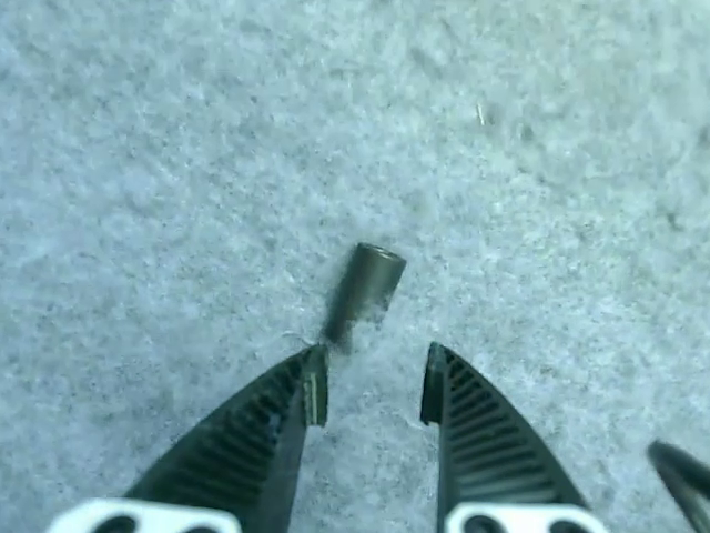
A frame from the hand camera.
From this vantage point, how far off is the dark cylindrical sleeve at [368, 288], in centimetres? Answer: About 16.7 cm
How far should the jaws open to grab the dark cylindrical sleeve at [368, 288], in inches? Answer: About 0.8 in
